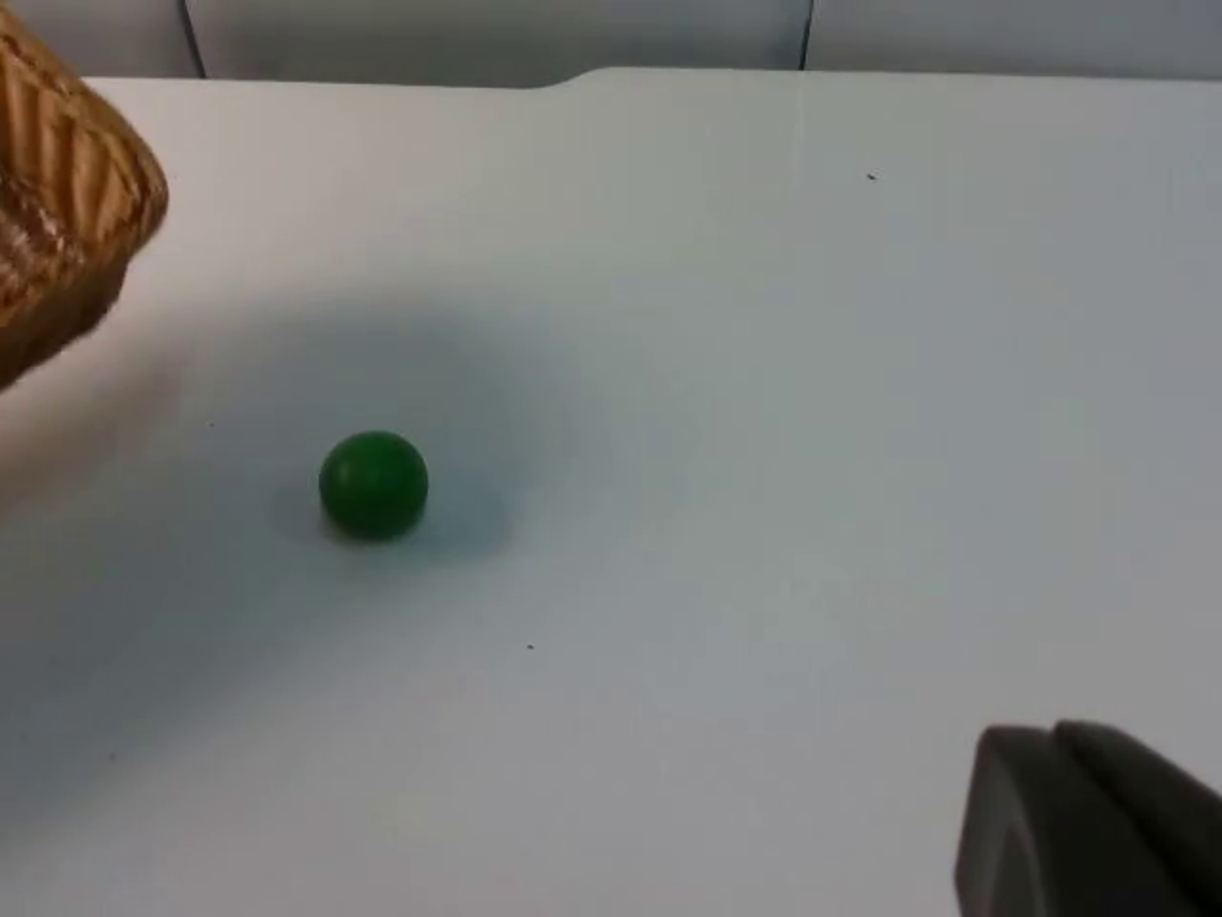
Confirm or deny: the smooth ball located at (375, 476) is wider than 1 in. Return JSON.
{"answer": true}
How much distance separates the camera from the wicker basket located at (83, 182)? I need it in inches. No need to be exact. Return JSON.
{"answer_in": 17}
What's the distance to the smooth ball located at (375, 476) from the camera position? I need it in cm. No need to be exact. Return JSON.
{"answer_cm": 48}
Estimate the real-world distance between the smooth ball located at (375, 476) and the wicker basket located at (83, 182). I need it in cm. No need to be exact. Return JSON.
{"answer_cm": 15}
